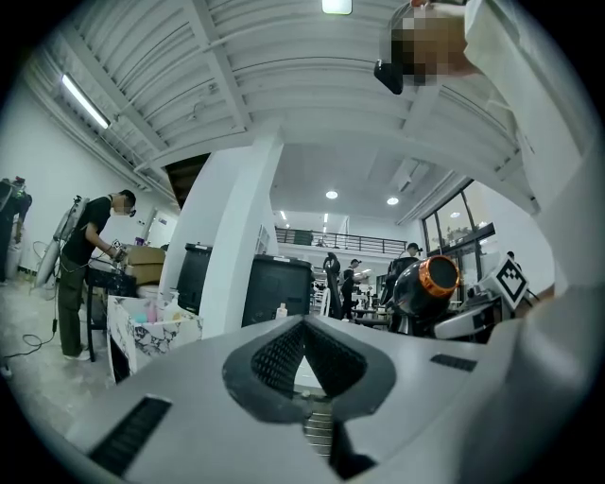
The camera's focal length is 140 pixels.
what is distance between the spot at (300, 219) and the spot at (359, 181)
Use cm. Number only.

338

The spot at (354, 222) is how far from the spot at (360, 235)? Use cm. Number only.

74

I need the actual distance from the spot at (179, 219) to the spot at (394, 219), not the on-screen one. Use cm. Number only.

802

I'd like the distance from the camera to the spot at (179, 219). Use cm. Number only.

136

What's the camera's distance to the spot at (394, 219)? Use cm. Number only.

648

What depth would a depth sensor at the camera report for the spot at (300, 219)? Use cm. Number only.

720

distance camera the spot at (358, 256)
Use cm. Number only.

621

